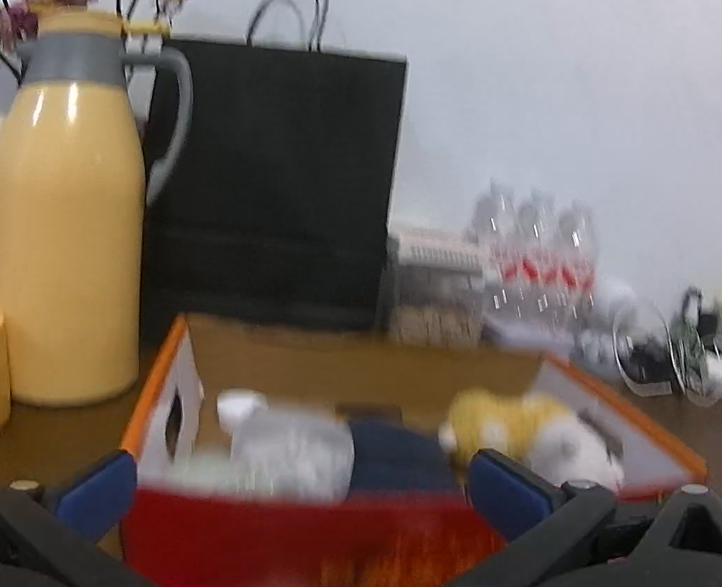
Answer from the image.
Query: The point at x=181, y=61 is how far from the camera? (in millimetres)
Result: 367 millimetres
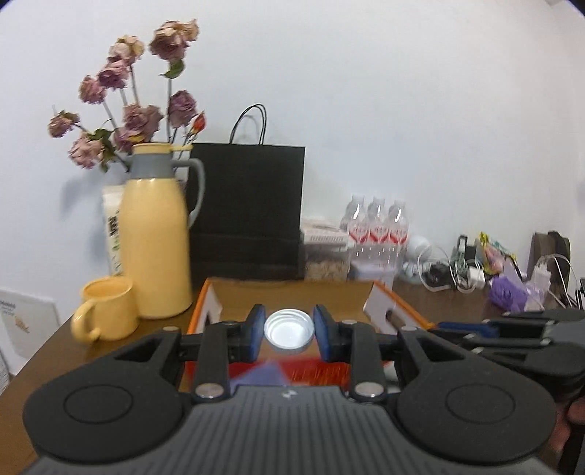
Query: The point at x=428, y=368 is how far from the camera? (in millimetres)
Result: 65 millimetres
